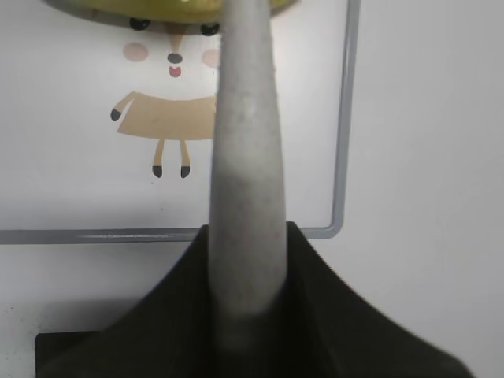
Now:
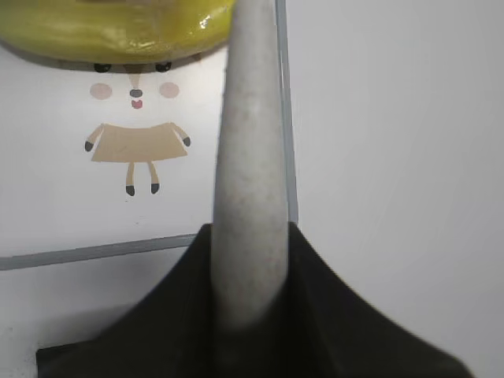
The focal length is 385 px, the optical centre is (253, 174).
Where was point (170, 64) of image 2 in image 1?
[218, 26]
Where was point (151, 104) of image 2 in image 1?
[191, 73]
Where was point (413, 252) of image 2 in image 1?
[473, 279]
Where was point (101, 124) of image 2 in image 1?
[132, 92]
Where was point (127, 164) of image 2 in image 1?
[157, 140]
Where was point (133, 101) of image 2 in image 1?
[171, 68]
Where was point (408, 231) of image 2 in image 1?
[471, 254]
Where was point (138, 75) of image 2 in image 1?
[180, 37]
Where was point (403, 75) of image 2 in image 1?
[493, 69]
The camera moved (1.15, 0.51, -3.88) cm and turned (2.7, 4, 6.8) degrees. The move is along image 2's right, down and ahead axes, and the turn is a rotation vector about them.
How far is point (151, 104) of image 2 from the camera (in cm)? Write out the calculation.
Same point in image 1: (191, 73)
Lens distortion: small
Without the rotation = (191, 73) rotated by (-2.7, -4, -6.8) degrees = (153, 100)
Parallax in y = 100 − 104 = -4 px, too small to triangulate
Estimated depth ≈ 26.3 cm
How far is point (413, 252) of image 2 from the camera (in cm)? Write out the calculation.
Same point in image 1: (473, 279)
Lens distortion: small
Without the rotation = (473, 279) rotated by (-2.7, -4, -6.8) degrees = (453, 270)
Parallax in x = 453 − 413 = 40 px
Pixels from centre = 453 − 253 = 200 px
Depth = (focal length × move right − pixels from centre × move ahead) ÷ parallax = (385 × 1.15 − 200 × (-3.88)) ÷ 40 = (442.75 − (-776)) ÷ 40 = 1218.75 ÷ 40 = 30.5 cm
